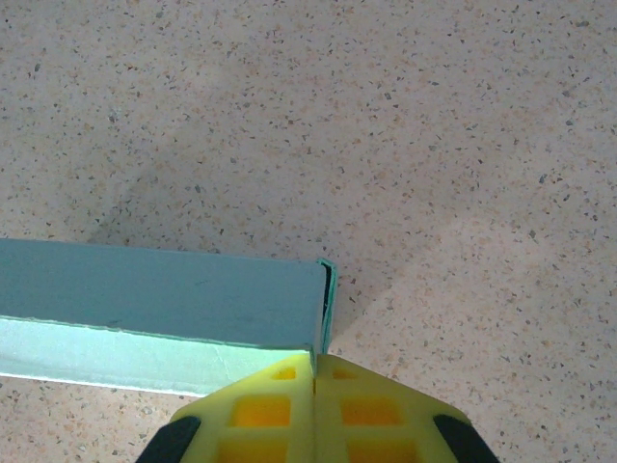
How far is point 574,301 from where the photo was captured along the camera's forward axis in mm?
199

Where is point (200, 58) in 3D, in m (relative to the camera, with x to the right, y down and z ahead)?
(-0.068, -0.110, 0.232)

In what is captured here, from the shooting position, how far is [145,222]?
0.221m

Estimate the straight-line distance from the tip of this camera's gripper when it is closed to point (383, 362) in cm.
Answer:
12.0

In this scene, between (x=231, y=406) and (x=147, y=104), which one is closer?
(x=231, y=406)

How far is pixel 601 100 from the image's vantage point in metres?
0.211

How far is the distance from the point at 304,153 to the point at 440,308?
0.377 feet

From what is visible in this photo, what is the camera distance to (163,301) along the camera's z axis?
3.82 inches

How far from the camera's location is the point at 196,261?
0.108 m

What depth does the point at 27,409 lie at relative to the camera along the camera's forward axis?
0.694 ft

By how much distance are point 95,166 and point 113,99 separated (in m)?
0.043

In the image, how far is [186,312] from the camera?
0.309 ft

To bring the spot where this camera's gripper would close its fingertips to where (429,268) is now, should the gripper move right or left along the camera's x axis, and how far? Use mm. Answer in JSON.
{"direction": "right", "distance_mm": 64}

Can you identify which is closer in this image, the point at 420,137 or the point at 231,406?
the point at 231,406

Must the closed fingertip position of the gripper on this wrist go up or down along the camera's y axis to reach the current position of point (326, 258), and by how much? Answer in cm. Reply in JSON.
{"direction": "up", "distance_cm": 2.2}

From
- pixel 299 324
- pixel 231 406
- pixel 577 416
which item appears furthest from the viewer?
pixel 577 416

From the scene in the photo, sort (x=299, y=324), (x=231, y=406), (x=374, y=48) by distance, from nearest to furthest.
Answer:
(x=231, y=406), (x=299, y=324), (x=374, y=48)

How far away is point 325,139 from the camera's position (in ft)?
0.721

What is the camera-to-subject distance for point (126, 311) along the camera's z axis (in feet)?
0.311

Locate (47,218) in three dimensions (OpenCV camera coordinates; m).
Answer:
(-0.158, -0.010, 0.226)

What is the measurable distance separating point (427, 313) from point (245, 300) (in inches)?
5.35

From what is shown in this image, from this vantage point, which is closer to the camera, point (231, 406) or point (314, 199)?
point (231, 406)

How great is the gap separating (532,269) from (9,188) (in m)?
0.311

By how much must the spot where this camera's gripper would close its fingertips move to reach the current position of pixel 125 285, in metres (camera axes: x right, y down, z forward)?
(-0.051, -0.021, 0.009)

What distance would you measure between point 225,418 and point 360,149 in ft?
0.586

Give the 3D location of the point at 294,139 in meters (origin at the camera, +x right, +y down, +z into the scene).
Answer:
(-0.009, -0.056, 0.221)

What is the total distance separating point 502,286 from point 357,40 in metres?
0.165
